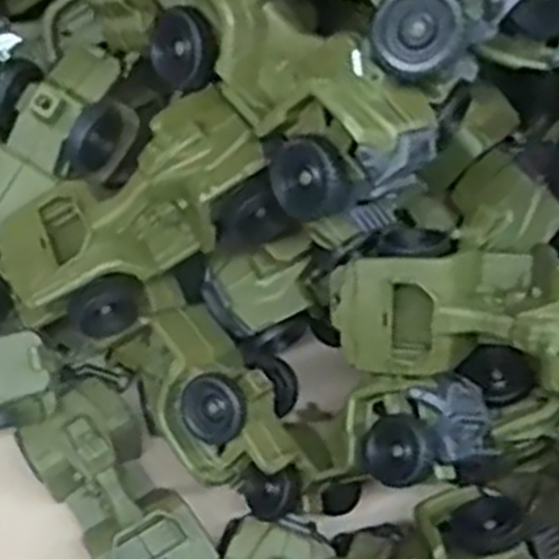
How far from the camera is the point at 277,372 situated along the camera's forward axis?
62.2cm

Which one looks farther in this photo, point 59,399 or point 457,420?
point 59,399

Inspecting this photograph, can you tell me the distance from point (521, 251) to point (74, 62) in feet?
1.030

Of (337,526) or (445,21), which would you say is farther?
(337,526)

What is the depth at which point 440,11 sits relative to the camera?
467 mm

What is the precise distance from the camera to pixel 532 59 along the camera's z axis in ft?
1.773

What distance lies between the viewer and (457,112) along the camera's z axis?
0.577 meters

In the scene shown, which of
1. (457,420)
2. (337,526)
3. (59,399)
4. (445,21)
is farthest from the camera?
(337,526)

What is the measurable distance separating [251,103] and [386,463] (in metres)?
0.228

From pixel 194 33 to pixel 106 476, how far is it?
0.977 ft

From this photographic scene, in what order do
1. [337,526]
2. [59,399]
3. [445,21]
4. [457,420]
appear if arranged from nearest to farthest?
[445,21] → [457,420] → [59,399] → [337,526]

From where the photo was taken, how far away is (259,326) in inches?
24.28

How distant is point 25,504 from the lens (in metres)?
0.642

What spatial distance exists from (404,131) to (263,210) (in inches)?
3.96

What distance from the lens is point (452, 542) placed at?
1.862 feet

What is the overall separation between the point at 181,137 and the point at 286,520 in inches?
11.09

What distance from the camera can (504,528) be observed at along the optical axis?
1.806 feet

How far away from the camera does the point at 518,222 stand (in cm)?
59.0

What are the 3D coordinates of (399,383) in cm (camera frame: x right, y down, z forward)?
(7.4, 6.7, 57.0)

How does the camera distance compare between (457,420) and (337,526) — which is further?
(337,526)

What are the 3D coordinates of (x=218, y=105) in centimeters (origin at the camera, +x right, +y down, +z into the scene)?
(-3.7, -10.1, 53.5)

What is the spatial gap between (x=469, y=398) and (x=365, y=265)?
10.3cm

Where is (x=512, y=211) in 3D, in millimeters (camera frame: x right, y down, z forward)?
(143, -40, 592)
